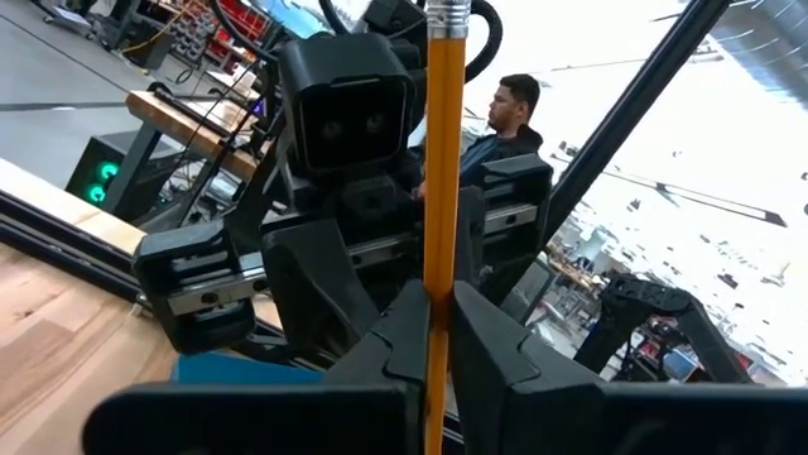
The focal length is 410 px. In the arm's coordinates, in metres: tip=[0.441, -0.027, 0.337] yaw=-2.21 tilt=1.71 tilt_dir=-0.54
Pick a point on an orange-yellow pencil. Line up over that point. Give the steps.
Orange-yellow pencil: at (441, 152)
Spot straight below the gripper: below the image
Error right in the image ≈ -0.024 m
Error up in the image ≈ -0.016 m, after correcting for the viewing angle (in raw pixels, the point is above the landing spot)
Image right, in the arm's axes = (cos(yaw), sin(yaw)) = (cos(-2.21), sin(-2.21)) = (-0.597, -0.803)
Image up, in the arm's axes = (-sin(yaw), cos(yaw)) = (0.803, -0.597)
Move = error right × image right + error up × image up = -0.024 × (-0.597, -0.803) + (-0.016) × (0.803, -0.597) = (0.001, 0.029) m
Goal = tip + move = (0.441, -0.027) + (0.001, 0.029) = (0.442, 0.002) m
Distance to move = √(0.001² + 0.029²) = 0.029 m
Already lined up (within 0.02 m)? 0.029 ≥ 0.02, so no
